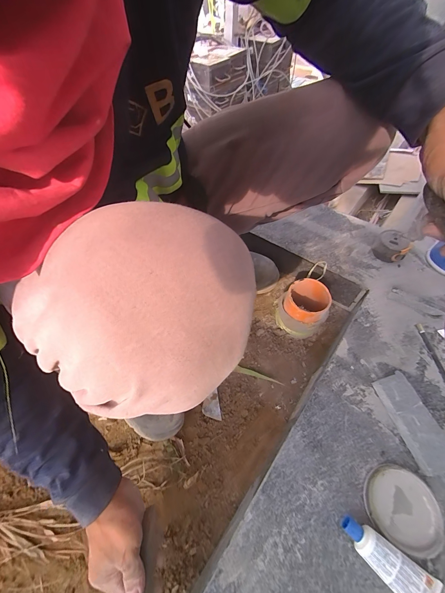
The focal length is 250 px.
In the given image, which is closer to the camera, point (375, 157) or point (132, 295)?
point (132, 295)

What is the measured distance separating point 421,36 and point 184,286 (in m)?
0.295

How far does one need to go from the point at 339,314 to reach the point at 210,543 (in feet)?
1.678

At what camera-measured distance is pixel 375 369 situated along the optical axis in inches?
17.11

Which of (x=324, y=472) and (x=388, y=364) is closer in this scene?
(x=324, y=472)

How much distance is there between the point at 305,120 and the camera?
28.0 centimetres

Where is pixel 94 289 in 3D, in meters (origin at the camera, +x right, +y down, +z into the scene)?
(-0.055, -0.003, 0.108)

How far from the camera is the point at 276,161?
0.305 m

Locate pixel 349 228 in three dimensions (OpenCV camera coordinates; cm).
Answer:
(32.2, -17.3, 64.5)

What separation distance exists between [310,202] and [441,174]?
0.185 metres

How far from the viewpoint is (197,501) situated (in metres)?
0.418

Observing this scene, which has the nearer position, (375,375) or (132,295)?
(132,295)

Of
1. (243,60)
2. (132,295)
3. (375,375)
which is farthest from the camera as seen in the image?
(243,60)

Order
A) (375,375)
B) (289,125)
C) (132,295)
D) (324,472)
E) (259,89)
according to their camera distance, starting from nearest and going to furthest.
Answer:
(132,295)
(289,125)
(324,472)
(375,375)
(259,89)

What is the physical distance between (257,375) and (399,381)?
0.796 feet

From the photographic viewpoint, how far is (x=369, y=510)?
328 millimetres

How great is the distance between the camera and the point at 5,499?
0.397 meters

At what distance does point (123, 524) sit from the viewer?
0.968 feet

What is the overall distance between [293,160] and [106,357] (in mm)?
292

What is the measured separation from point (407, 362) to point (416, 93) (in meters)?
0.398

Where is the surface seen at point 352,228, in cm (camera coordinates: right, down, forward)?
(32.9, -17.1, 64.3)

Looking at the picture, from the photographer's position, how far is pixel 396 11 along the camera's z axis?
223 millimetres

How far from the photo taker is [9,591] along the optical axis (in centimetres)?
36.4
